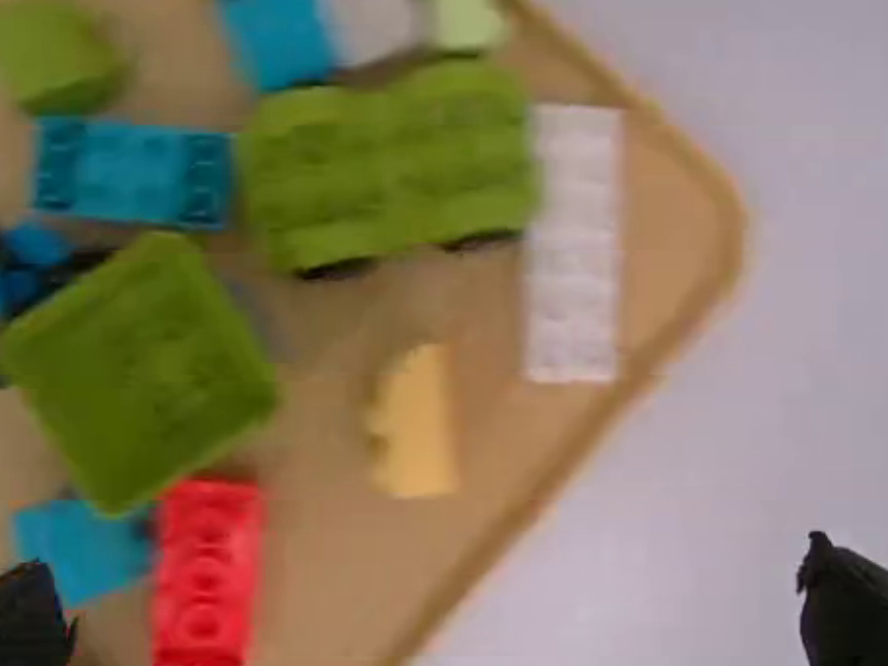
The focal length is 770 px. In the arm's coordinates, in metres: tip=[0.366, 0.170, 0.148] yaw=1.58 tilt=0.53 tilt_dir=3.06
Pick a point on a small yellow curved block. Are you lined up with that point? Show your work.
Small yellow curved block: pixel (416, 424)
Where the gripper would land: (407, 460)
Error right in the picture ~ 0.003 m
Error up in the picture ~ 0.011 m
Picture right, in the arm's axes = (cos(yaw), sin(yaw)) = (cos(1.58), sin(1.58)) = (-0.009, 1.000)
Picture up, in the arm's axes = (-sin(yaw), cos(yaw)) = (-1.000, -0.009)
Move = error right * picture right + error up * picture up = 0.003 * (-0.009, 1.000) + 0.011 * (-1.000, -0.009) = (-0.011, 0.003) m
Goal = tip + move = (0.366, 0.170) + (-0.011, 0.003) = (0.355, 0.173) m
Length of the move = sqrt((-0.011)**2 + 0.003**2) = 0.011 m
Lined up (within 0.02 m)? 0.011 < 0.02, so yes
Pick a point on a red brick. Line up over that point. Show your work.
Red brick: pixel (205, 573)
Where the gripper would land: (407, 460)
Error right in the picture ~ -0.067 m
Error up in the picture ~ -0.039 m
Picture right, in the arm's axes = (cos(yaw), sin(yaw)) = (cos(1.58), sin(1.58)) = (-0.009, 1.000)
Picture up, in the arm's axes = (-sin(yaw), cos(yaw)) = (-1.000, -0.009)
Move = error right * picture right + error up * picture up = -0.067 * (-0.009, 1.000) + (-0.039) * (-1.000, -0.009) = (0.040, -0.067) m
Goal = tip + move = (0.366, 0.170) + (0.040, -0.067) = (0.406, 0.103) m
Length of the move = sqrt(0.040**2 + (-0.067)**2) = 0.078 m
Lined up before moving (within 0.02 m)? 0.078 >= 0.02, so no
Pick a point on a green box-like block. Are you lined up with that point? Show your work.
Green box-like block: pixel (141, 372)
Where the gripper would land: (407, 460)
Error right in the picture ~ -0.084 m
Error up in the picture ~ 0.028 m
Picture right, in the arm's axes = (cos(yaw), sin(yaw)) = (cos(1.58), sin(1.58)) = (-0.009, 1.000)
Picture up, in the arm's axes = (-sin(yaw), cos(yaw)) = (-1.000, -0.009)
Move = error right * picture right + error up * picture up = -0.084 * (-0.009, 1.000) + 0.028 * (-1.000, -0.009) = (-0.027, -0.084) m
Goal = tip + move = (0.366, 0.170) + (-0.027, -0.084) = (0.339, 0.086) m
Length of the move = sqrt((-0.027)**2 + (-0.084)**2) = 0.088 m
Lined up (within 0.02 m)? 0.088 >= 0.02, so no
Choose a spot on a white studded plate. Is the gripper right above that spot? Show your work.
White studded plate: pixel (572, 247)
Where the gripper would land: (407, 460)
Error right in the picture ~ 0.058 m
Error up in the picture ~ 0.071 m
Picture right, in the arm's axes = (cos(yaw), sin(yaw)) = (cos(1.58), sin(1.58)) = (-0.009, 1.000)
Picture up, in the arm's axes = (-sin(yaw), cos(yaw)) = (-1.000, -0.009)
Move = error right * picture right + error up * picture up = 0.058 * (-0.009, 1.000) + 0.071 * (-1.000, -0.009) = (-0.072, 0.057) m
Goal = tip + move = (0.366, 0.170) + (-0.072, 0.057) = (0.294, 0.227) m
Length of the move = sqrt((-0.072)**2 + 0.057**2) = 0.092 m
Lined up (within 0.02 m)? 0.092 >= 0.02, so no
